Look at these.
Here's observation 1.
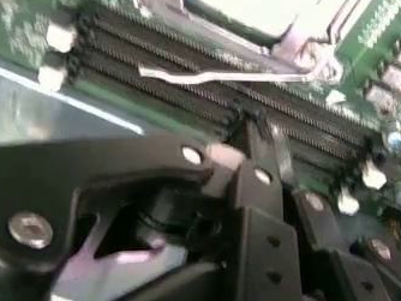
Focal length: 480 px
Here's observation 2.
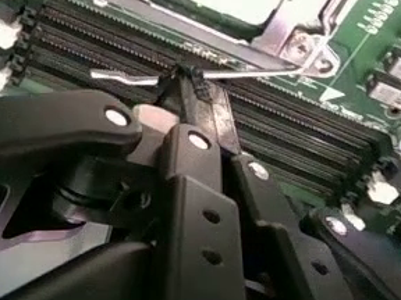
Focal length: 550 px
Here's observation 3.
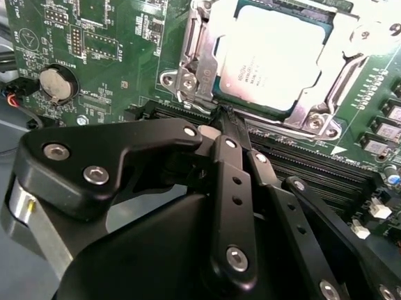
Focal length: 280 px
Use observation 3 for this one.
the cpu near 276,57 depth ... 126 mm
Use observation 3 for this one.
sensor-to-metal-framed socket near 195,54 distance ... 136 mm
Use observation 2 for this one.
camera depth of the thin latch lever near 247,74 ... 200 mm
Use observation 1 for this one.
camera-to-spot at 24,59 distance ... 224 mm
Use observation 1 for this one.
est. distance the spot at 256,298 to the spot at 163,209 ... 40 mm
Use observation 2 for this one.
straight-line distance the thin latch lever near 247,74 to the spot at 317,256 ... 107 mm
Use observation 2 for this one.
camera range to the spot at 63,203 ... 110 mm
